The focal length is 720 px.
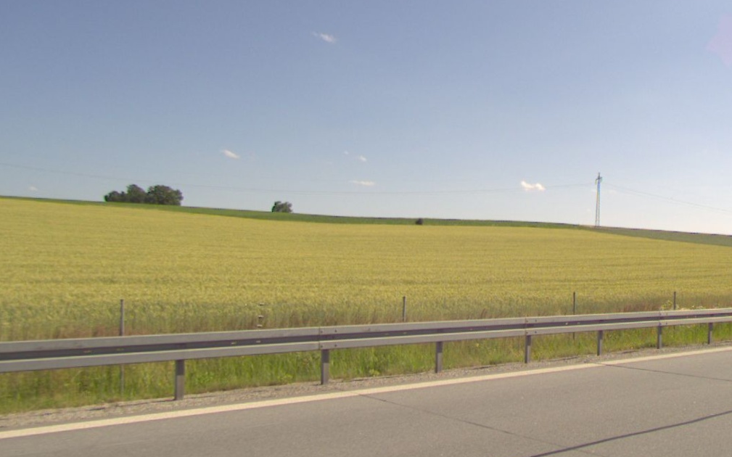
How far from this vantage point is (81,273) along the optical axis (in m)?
37.0

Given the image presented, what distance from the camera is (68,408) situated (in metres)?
9.01

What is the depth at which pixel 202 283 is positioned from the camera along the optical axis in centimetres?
3356

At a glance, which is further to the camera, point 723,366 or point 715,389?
point 723,366

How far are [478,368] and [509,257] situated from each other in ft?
218

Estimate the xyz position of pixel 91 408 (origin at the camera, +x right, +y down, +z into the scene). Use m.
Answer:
(-3.11, 2.01, 8.78)

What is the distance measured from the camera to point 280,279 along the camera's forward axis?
3750cm

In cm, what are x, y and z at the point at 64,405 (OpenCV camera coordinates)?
(-372, 215, 957)

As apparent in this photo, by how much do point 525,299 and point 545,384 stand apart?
26119mm

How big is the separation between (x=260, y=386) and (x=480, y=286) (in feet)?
98.7

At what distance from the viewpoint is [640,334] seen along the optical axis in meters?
17.0

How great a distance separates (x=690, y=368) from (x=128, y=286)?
81.2 ft

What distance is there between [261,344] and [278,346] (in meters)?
0.23

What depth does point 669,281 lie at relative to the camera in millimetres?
48843

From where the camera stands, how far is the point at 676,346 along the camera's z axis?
14677 millimetres

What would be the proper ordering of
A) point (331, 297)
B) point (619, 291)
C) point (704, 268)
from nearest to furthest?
point (331, 297)
point (619, 291)
point (704, 268)

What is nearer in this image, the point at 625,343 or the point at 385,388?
the point at 385,388

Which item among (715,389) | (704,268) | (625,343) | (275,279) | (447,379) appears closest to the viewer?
(715,389)

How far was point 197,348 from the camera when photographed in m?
9.11

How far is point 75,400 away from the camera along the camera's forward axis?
32.6 feet

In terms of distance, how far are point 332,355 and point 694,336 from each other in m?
10.8

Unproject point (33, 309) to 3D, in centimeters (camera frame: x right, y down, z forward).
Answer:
(-1005, 245, 2387)

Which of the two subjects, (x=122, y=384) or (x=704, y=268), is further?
(x=704, y=268)
